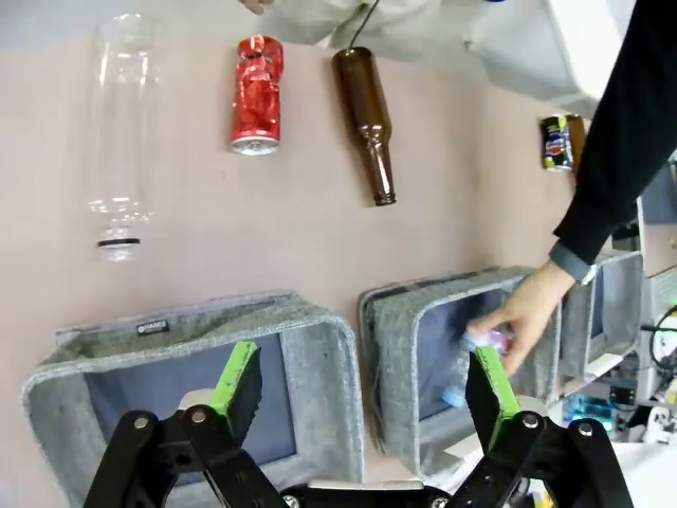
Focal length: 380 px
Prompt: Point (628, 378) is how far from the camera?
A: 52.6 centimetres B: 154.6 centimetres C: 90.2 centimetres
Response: B

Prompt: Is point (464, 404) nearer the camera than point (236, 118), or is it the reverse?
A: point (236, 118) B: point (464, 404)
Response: A

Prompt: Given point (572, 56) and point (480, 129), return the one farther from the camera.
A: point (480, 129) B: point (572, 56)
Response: B

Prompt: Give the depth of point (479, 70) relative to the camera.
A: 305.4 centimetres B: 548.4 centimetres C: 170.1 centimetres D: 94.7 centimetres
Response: C

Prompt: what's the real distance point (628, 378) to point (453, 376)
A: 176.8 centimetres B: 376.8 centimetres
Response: A

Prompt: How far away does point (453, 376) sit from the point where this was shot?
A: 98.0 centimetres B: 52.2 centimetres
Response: B

